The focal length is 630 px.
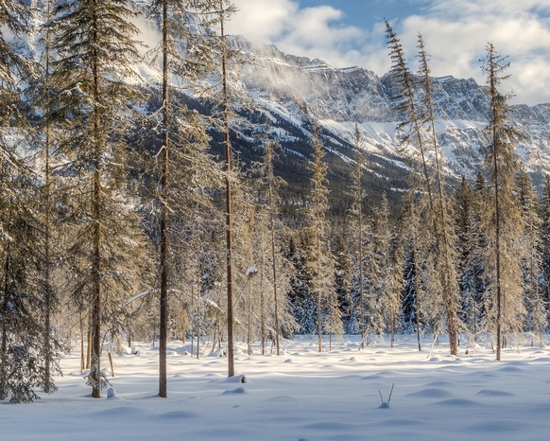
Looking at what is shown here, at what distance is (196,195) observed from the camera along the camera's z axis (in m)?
18.2

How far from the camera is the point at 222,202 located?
82.0 feet

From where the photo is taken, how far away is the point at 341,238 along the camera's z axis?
7655 centimetres

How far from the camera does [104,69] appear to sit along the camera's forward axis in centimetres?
1708

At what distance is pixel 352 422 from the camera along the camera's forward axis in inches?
457

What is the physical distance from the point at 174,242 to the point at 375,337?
5467 centimetres

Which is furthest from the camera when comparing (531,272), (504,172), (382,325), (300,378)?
(382,325)

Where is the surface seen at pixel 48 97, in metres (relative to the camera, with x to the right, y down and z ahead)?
(-6.28, -3.39, 16.82)

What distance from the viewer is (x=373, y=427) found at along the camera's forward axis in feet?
36.3

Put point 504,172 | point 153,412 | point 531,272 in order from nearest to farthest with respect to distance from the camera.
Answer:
point 153,412 < point 504,172 < point 531,272

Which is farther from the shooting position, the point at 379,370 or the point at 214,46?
the point at 379,370

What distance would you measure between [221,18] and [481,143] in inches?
776

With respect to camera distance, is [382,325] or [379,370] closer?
[379,370]

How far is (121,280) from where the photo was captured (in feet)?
58.2

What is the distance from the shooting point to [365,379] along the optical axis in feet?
73.6

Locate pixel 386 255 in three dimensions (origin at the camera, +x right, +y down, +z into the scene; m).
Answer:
(11.04, 3.28, 64.78)

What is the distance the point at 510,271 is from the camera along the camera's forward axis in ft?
113

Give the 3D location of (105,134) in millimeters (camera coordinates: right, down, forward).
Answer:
(-4690, -2364, 16922)

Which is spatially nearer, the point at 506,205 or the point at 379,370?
the point at 379,370

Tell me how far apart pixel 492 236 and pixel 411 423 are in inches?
929

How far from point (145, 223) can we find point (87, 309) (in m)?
2.96

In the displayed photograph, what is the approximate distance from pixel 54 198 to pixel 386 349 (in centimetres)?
3669

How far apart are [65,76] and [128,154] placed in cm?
277
